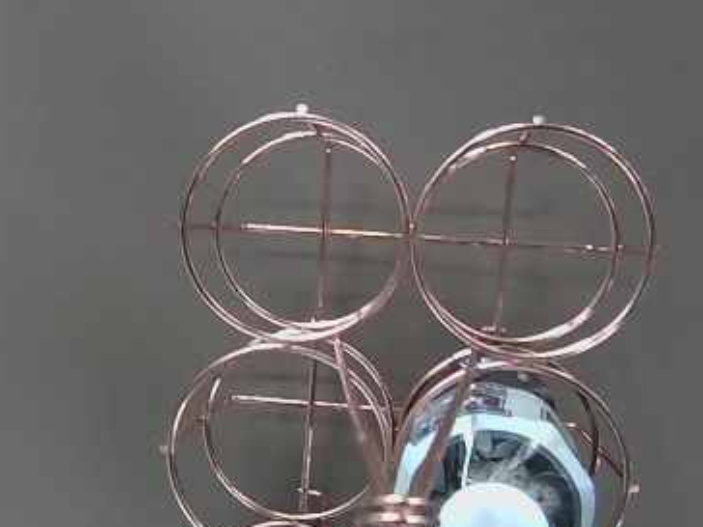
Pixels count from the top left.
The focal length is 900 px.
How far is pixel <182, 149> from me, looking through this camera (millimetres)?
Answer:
approximately 468 mm
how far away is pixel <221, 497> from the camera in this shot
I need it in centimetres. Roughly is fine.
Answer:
approximately 47 cm
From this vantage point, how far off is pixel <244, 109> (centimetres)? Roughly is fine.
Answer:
approximately 47 cm
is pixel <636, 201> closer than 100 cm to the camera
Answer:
yes
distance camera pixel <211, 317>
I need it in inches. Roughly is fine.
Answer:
approximately 18 in
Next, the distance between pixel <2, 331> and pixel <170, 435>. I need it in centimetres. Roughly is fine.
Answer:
approximately 11 cm
